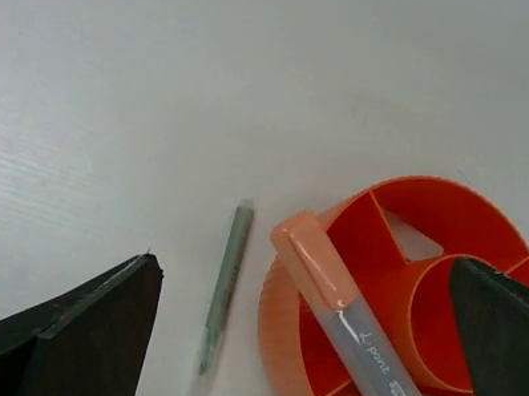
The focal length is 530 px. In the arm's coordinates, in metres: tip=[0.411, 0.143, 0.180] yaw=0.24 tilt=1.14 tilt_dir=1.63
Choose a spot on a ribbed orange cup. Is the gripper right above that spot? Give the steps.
Ribbed orange cup: pixel (407, 295)
Where the gripper would land: (197, 300)
Error right in the image ≈ 0.074 m
Error up in the image ≈ -0.003 m
Image right, in the arm's axes = (cos(yaw), sin(yaw)) = (cos(0.24), sin(0.24)) = (0.971, 0.238)
Image up, in the arm's axes = (-sin(yaw), cos(yaw)) = (-0.238, 0.971)
Move = error right × image right + error up × image up = 0.074 × (0.971, 0.238) + (-0.003) × (-0.238, 0.971) = (0.073, 0.015) m
Target = tip + move = (0.411, 0.143) + (0.073, 0.015) = (0.484, 0.158) m
Length of the move = √(0.073² + 0.015²) = 0.075 m
Lined up (within 0.02 m)? 0.075 ≥ 0.02, so no
